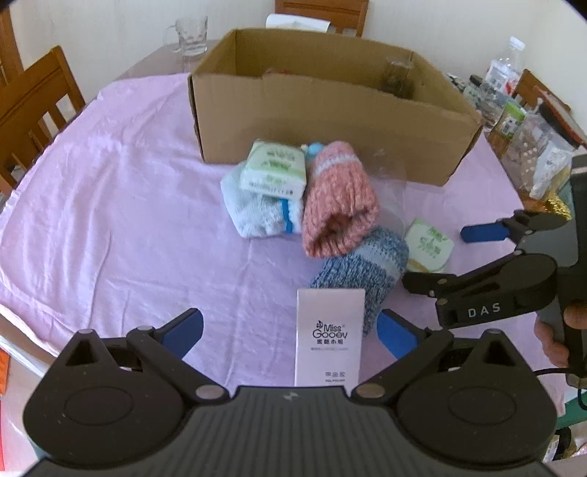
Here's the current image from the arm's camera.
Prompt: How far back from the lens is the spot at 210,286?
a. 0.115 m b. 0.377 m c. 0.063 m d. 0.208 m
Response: d

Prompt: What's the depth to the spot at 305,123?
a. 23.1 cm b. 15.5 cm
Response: a

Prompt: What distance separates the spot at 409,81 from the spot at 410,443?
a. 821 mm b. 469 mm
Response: b

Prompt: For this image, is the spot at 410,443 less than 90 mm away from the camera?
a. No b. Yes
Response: b

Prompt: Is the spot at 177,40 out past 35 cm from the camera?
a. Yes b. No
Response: a

